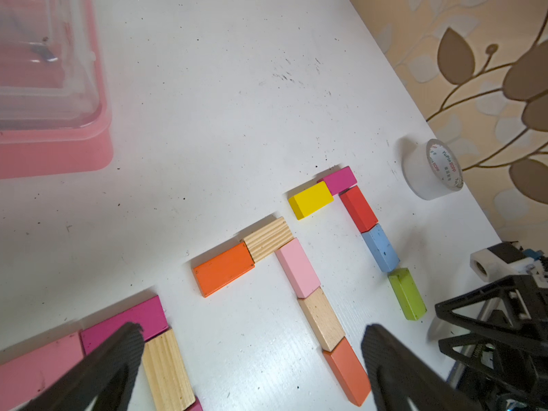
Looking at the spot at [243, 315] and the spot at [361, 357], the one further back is the spot at [361, 357].
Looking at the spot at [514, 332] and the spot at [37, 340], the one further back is the spot at [514, 332].
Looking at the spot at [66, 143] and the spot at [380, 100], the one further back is the spot at [380, 100].
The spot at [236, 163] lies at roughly 29.2 centimetres from the camera.
